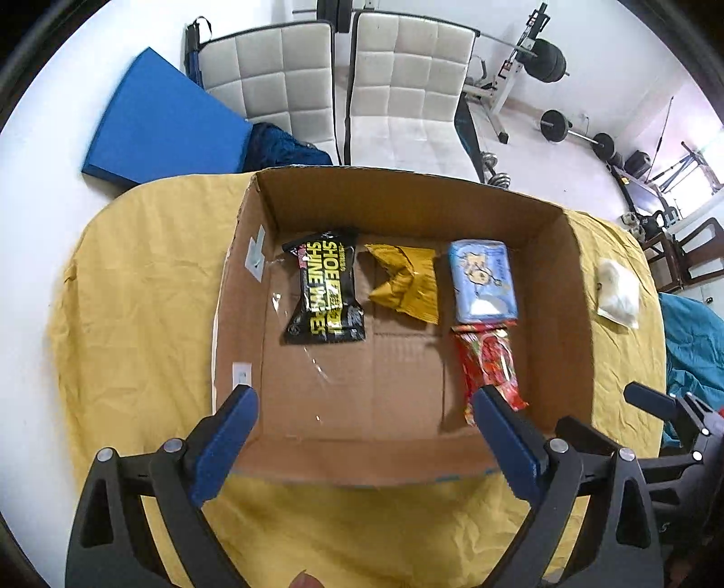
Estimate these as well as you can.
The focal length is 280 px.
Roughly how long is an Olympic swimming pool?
An Olympic swimming pool is 50 metres long.
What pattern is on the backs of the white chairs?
Stitched, padded squares
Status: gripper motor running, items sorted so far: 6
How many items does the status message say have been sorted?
6 items
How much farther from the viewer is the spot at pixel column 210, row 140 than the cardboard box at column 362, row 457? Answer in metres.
~0.265 m.
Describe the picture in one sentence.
An open cardboard box holding four small packets sits on a table with a yellow cloth, with black robot grippers in front and white chairs and gym weights behind.
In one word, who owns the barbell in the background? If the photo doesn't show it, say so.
Unknown
